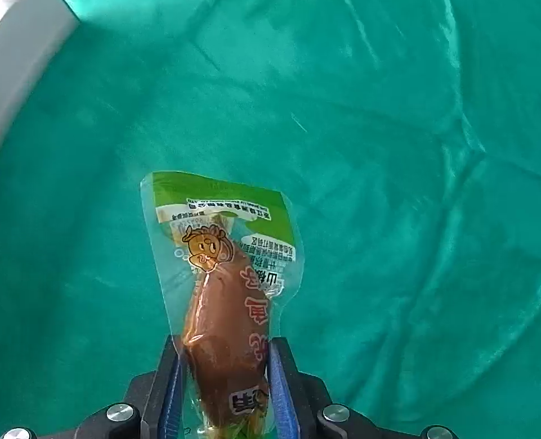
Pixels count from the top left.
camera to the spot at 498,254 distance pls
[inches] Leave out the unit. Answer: 7.1
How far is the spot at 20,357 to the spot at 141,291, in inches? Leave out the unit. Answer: 4.7
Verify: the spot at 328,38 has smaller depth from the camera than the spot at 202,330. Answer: no
